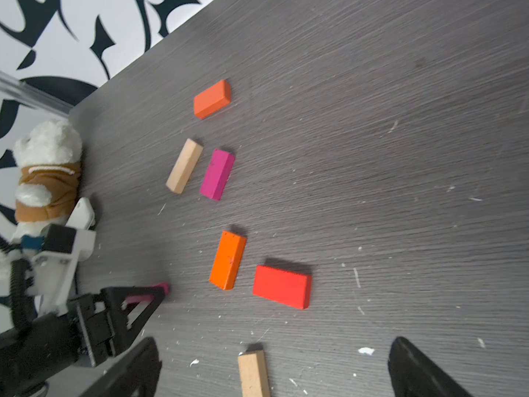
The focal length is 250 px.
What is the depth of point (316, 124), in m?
0.280
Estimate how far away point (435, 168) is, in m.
0.212
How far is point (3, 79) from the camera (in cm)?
61.4
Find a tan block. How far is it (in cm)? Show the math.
Position in the image: (255, 386)
Edge pixels: (241, 388), (269, 383)
Size in pixels = sqrt((269 - 241)^2 + (388 - 383)^2) = 28 px
True size: about 3.0 cm
Distance = focal length * true size / size in pixels = 250 * 3.0 / 28 = 26.8 cm
